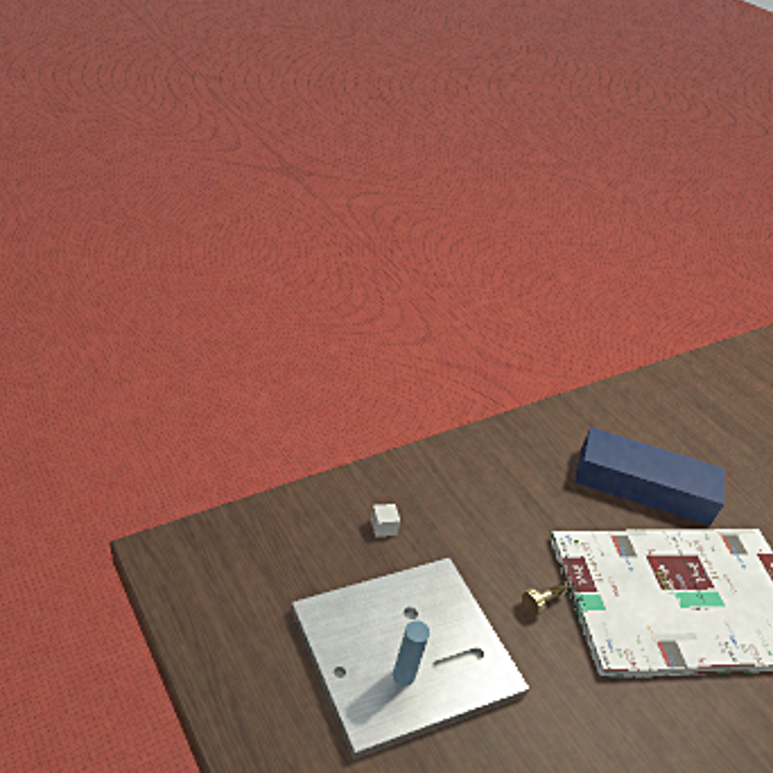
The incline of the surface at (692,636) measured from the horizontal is 0°.
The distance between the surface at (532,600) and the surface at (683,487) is 18.8 cm.
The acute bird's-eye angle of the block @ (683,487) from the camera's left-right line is 17°.
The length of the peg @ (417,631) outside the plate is 5.4 cm.
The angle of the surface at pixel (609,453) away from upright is 89°.
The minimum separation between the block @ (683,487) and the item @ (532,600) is 12.4 cm.
